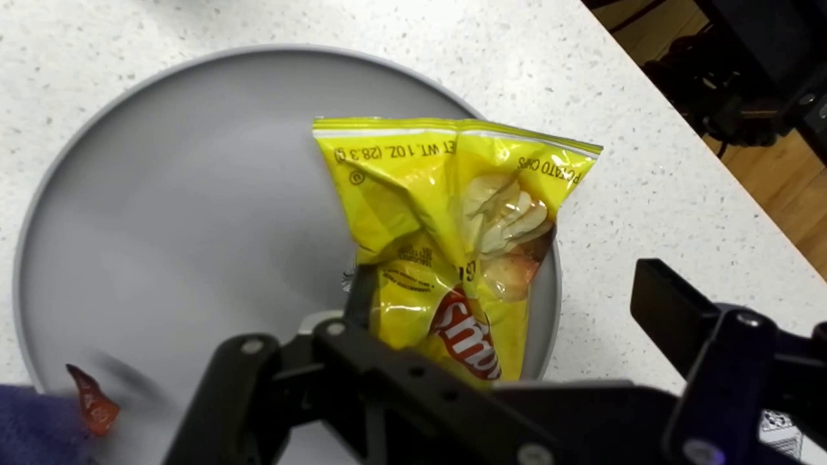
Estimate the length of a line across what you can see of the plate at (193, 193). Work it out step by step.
Actual size ≈ 22.8 cm
Edges: (29, 372), (392, 63)
Apparent size = √((392 - 29)² + (372 - 63)²) = 477 px
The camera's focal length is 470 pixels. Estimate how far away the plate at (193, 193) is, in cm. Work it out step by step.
Depth = focal length · actual size / apparent size = 470 · 22.8 / 477 = 22.5 cm
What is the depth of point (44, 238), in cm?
21.3
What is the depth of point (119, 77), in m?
0.21
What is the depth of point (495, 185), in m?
0.21
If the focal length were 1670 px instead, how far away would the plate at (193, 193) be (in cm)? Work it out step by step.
Depth = focal length · actual size / apparent size = 1670 · 22.8 / 477 = 79.8 cm
